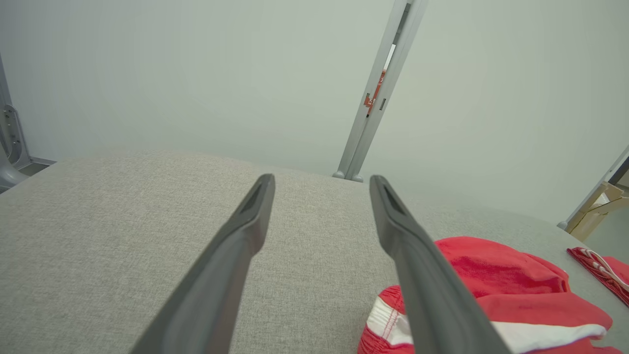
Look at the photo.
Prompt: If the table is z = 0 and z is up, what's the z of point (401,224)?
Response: About 16.7 cm

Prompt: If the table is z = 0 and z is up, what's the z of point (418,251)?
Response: About 16.6 cm

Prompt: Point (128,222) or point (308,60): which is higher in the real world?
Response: Point (308,60)

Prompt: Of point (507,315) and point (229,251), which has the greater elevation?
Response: Point (229,251)

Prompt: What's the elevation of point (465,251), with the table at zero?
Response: About 4.2 cm

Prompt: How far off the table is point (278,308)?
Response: About 0.0 cm

